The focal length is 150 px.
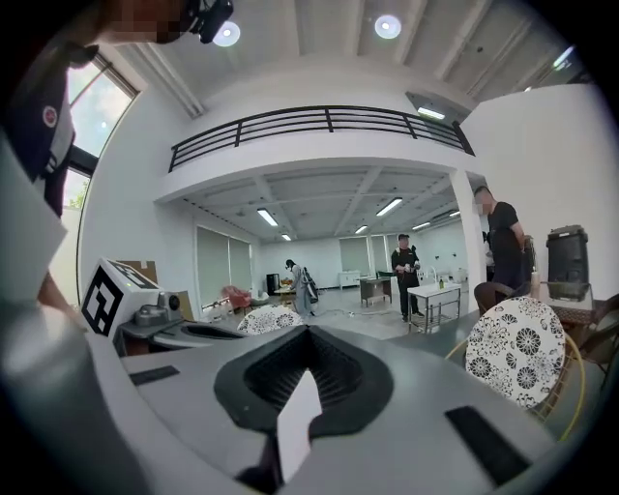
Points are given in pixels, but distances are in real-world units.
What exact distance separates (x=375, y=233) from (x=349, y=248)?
3.920ft

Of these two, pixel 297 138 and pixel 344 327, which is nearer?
pixel 297 138

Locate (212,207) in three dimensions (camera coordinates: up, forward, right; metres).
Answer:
(1.089, 2.960, -2.284)

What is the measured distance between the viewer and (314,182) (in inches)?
102.33

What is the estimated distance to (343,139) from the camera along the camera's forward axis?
165.5 cm

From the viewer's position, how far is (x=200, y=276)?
2993mm

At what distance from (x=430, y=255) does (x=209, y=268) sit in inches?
283.94

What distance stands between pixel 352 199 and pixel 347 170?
1.12 m

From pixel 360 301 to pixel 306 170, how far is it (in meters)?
3.68

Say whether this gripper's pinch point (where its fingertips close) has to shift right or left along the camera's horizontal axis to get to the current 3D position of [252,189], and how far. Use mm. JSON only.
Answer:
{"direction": "left", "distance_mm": 1080}

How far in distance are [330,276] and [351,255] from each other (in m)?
1.07

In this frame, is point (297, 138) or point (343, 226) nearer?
point (297, 138)

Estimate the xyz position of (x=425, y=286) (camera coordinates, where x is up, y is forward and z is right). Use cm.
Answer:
(-48.9, 181.8, 171.3)

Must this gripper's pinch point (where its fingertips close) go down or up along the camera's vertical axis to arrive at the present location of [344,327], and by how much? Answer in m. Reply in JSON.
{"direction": "down", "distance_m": 1.355}

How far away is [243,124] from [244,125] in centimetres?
4.2

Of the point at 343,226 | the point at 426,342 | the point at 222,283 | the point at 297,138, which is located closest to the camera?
the point at 426,342

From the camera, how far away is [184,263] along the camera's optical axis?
2472mm

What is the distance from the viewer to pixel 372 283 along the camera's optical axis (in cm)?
365.0

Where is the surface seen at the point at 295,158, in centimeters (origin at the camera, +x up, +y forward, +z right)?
(121.6, 165.2, -18.4)

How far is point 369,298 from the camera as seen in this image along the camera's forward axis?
3644mm

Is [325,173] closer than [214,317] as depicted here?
Yes

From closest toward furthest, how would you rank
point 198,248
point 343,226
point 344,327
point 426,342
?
point 426,342 → point 344,327 → point 198,248 → point 343,226

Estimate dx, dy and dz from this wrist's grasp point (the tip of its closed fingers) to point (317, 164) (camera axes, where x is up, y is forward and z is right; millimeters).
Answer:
(1243, 1663, 110)

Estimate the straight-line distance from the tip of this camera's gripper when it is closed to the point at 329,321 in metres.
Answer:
3.21

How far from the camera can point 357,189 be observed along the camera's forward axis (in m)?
2.94

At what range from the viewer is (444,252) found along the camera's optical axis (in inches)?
161.77

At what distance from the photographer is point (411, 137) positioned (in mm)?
1803
